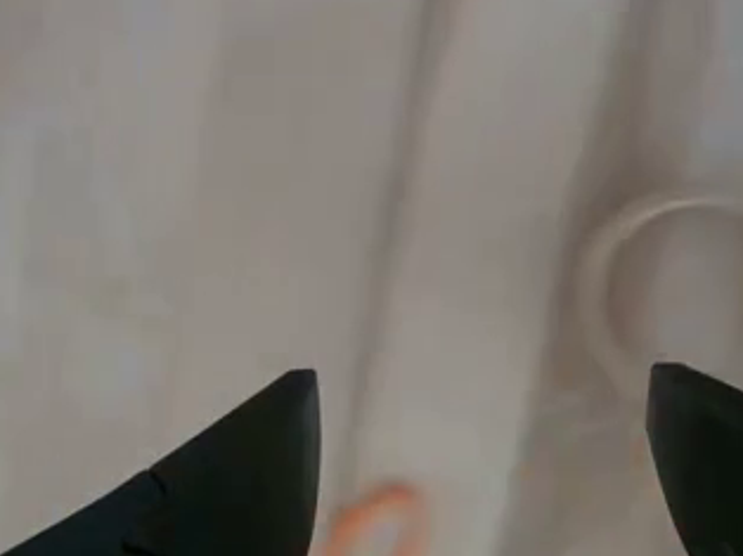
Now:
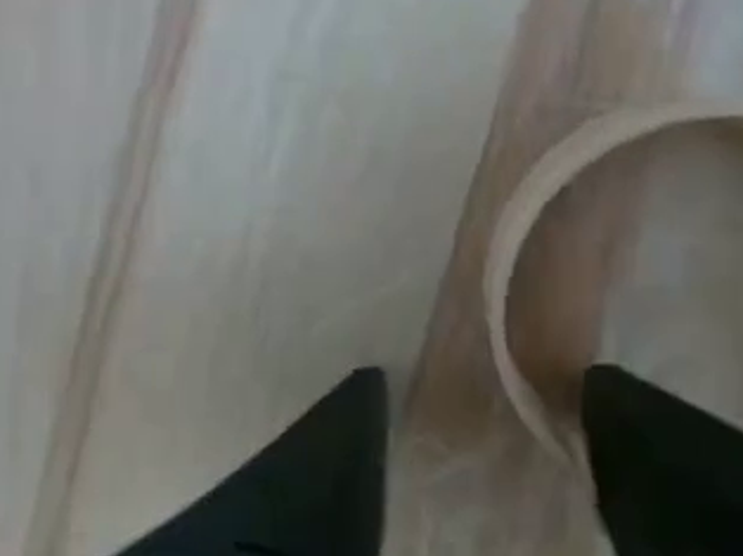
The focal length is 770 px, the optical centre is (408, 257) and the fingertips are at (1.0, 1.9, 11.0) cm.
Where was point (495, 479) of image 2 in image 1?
[594, 404]
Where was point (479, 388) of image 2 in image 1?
[581, 353]
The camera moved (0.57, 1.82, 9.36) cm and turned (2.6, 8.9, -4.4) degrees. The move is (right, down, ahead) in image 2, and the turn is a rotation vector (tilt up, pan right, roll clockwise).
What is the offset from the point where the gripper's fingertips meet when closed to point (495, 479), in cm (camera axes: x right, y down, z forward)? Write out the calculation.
Match in image 1: (594, 404)
Lens distortion: too large to triangulate
Depth ≈ 10.9 cm
Right of the camera = (x − centre x) × depth ÷ focal length = (495 − 408) × 10.9 ÷ 770 = 1.2 cm
Down from the camera = (y − centre y) × depth ÷ focal length = (479 − 257) × 10.9 ÷ 770 = 3.1 cm
Offset = (right, down, depth) − fingertips = (1.2, 3.1, 10.9) − (1.0, 1.9, 11.0) = (0.2, 1.2, -0.1) cm
Would closing now pinch that exact spot? maybe
